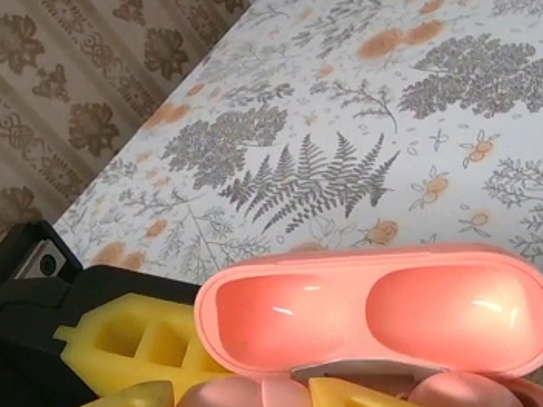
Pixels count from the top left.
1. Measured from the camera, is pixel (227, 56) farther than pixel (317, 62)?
yes
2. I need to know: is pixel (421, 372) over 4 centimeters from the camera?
yes
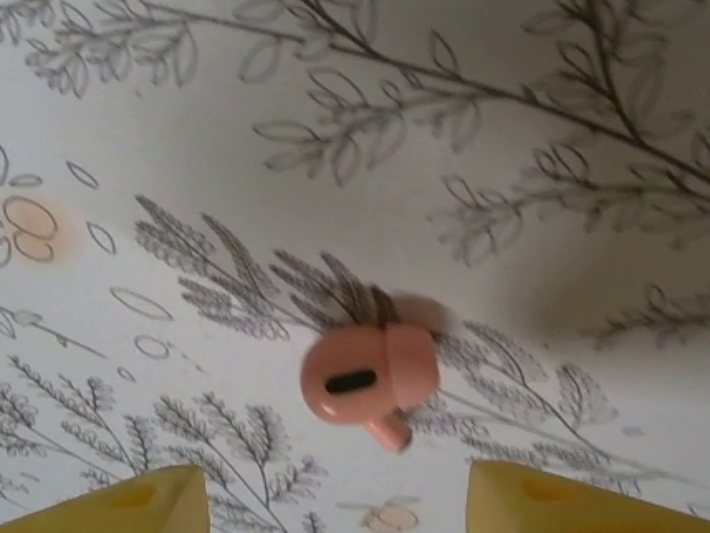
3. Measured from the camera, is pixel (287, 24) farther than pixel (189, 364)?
no
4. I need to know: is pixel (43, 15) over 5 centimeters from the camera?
yes
